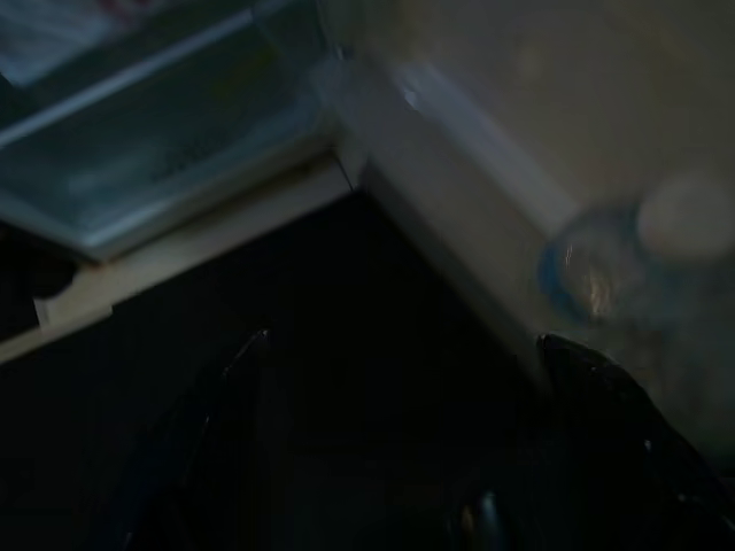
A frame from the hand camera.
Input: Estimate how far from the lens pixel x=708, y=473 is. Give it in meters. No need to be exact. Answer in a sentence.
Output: Pixel x=708, y=473 appears at a camera distance of 0.07 m.
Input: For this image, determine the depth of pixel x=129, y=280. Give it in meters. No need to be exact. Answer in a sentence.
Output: The distance from the camera to pixel x=129, y=280 is 0.74 m.
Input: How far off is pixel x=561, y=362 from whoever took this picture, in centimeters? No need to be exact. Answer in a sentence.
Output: From where the picture was taken, pixel x=561, y=362 is about 10 cm away.
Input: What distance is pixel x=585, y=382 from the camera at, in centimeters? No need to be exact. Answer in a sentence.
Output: The depth of pixel x=585, y=382 is 10 cm.
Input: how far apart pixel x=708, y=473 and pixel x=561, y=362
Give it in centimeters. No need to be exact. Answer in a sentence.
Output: The segment joining pixel x=708, y=473 and pixel x=561, y=362 has a length of 4 cm.
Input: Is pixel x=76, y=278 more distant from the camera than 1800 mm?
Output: No.
